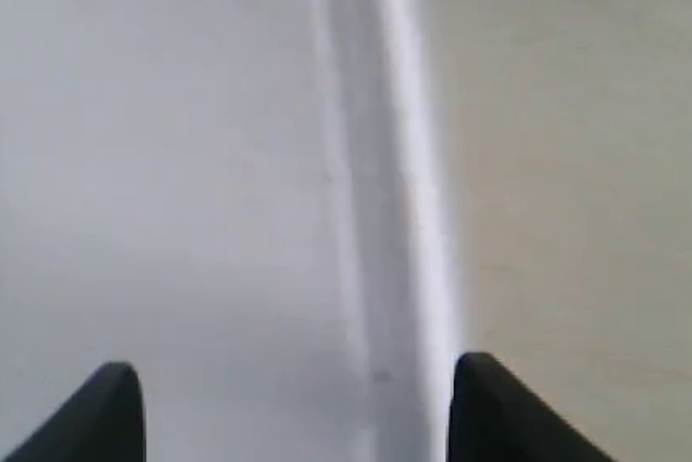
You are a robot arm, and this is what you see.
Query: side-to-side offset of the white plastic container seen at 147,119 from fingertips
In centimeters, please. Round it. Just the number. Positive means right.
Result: -4
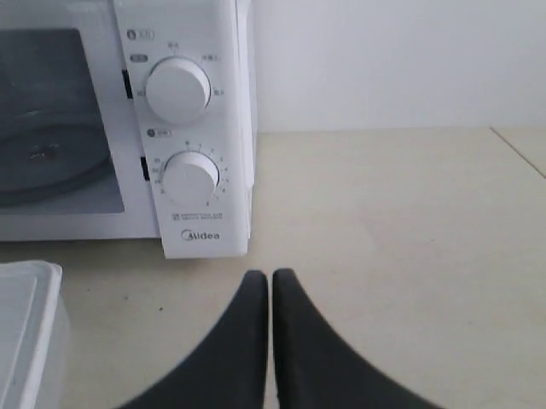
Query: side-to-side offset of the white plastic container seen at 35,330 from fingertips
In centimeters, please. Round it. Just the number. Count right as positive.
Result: -16
